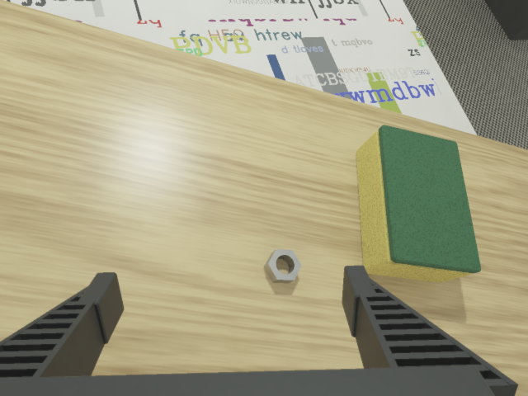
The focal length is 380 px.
Q1. Looking at this frame, should the TCP go left to align with the sponge?
1. No
2. Yes
A1. 1. No

Q2. The spot at (211,80) — how much sideways and how much up or down to line up?
1. right by 1.0in, then up by 2.4in
2. left by 1.0in, then down by 2.4in
3. right by 1.0in, then down by 2.4in
4. left by 1.0in, then up by 2.4in
A2. 4. left by 1.0in, then up by 2.4in

Q3. What two moves in the plane at right angles to the fingers would put the TCP in line with the spot at (370,63)?
1. left by 4.4in, then down by 2.7in
2. right by 4.4in, then down by 2.7in
3. left by 4.4in, then up by 2.7in
4. right by 4.4in, then up by 2.7in
A3. 4. right by 4.4in, then up by 2.7in

Q4. Along the approach vector, what's the offset from the TCP to the nut?
1. 0.8in
2. 6.3in
3. 3.2in
4. 1.6in
A4. 3. 3.2in

Q5. Estimate how far from the lens the sponge is.
1. 9.8in
2. 4.9in
A5. 1. 9.8in

